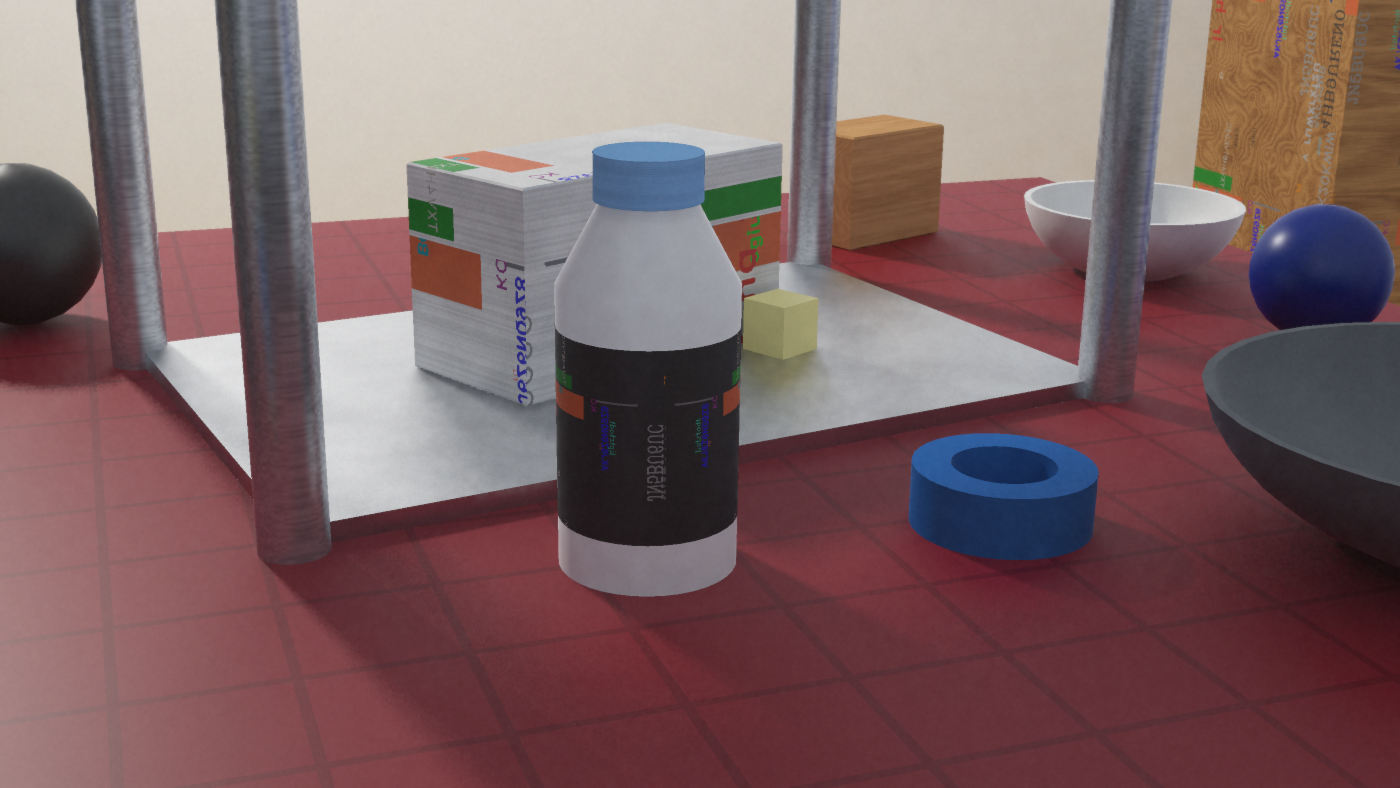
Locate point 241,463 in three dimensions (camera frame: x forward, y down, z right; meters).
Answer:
(0.534, 0.022, -0.146)

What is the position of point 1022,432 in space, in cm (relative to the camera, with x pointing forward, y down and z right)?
(59.1, 1.4, 11.3)

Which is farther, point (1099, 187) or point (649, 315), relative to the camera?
point (1099, 187)

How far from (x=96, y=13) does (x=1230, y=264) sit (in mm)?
533

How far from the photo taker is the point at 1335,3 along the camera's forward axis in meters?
2.413

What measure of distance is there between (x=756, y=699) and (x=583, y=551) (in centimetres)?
7.9

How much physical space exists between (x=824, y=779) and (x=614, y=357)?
127mm

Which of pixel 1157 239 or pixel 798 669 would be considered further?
pixel 1157 239

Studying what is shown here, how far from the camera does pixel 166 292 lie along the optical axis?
0.754 metres

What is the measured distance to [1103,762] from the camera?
381mm

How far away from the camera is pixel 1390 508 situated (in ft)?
1.426

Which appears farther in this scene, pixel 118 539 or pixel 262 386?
pixel 118 539

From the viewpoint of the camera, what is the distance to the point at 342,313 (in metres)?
0.725

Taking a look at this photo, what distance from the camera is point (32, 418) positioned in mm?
592

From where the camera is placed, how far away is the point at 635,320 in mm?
436

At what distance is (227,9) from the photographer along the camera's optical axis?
1.411 ft

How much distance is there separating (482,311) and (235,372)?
0.102 meters
